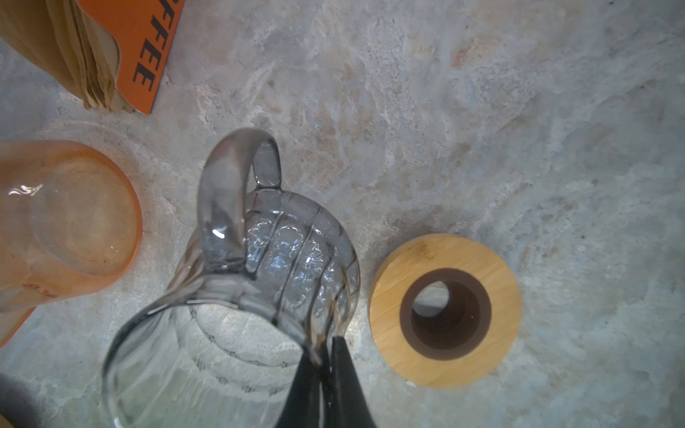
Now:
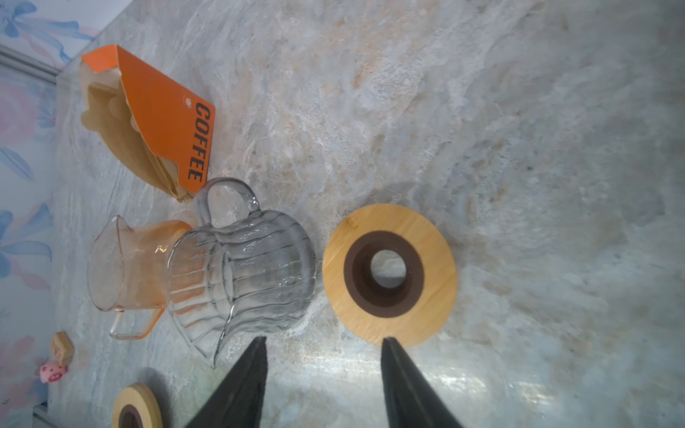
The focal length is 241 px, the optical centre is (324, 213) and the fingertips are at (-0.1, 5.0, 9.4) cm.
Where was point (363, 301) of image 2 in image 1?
[414, 339]
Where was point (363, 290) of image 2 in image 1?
[414, 325]
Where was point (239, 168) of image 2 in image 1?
[235, 97]
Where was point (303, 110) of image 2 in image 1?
[372, 56]
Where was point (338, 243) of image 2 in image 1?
[402, 270]
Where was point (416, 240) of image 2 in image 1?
[493, 289]
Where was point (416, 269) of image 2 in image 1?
[484, 318]
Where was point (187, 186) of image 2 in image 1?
[129, 94]
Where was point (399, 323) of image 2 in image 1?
[447, 366]
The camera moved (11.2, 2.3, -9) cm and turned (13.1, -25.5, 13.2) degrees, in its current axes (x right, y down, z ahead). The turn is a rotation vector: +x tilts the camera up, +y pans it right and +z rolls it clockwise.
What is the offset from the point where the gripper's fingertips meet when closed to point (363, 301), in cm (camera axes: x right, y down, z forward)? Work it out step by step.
Match in image 1: (414, 339)
Lens distortion: small
Without the rotation = (414, 339) rotated by (-13.1, 25.5, -13.2) degrees = (677, 443)
Parallax in x = 677 - 363 = 314 px
Pixels from centre = 677 - 324 = 353 px
Depth = (focal length * move right - pixels from centre * move ahead) / parallax = (241 * 11.2 - 353 * (-9)) / 314 = (2699.2 - (-3177)) / 314 = 5876.2 / 314 = 18.7 cm
Right of the camera ~ 3.0 cm
Down from the camera ~ 6.4 cm
From the fingertips = (right, down, depth) - fingertips = (3.0, 6.4, 18.7) - (-0.1, 5.0, 9.4) = (3.1, 1.4, 9.3) cm
Between the fingers? no
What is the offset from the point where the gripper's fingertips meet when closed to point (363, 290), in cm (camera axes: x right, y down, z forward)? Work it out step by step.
Match in image 1: (414, 325)
Lens distortion: small
Without the rotation = (414, 325) rotated by (-13.1, 25.5, -13.2) degrees = (664, 415)
Parallax in x = 664 - 363 = 301 px
Pixels from centre = 664 - 324 = 340 px
Depth = (focal length * move right - pixels from centre * move ahead) / parallax = (241 * 11.2 - 340 * (-9)) / 301 = (2699.2 - (-3060)) / 301 = 5759.2 / 301 = 19.1 cm
Right of the camera ~ 3.0 cm
Down from the camera ~ 5.7 cm
From the fingertips = (right, down, depth) - fingertips = (3.0, 5.7, 19.1) - (-0.1, 5.0, 9.4) = (3.1, 0.7, 9.7) cm
Between the fingers? no
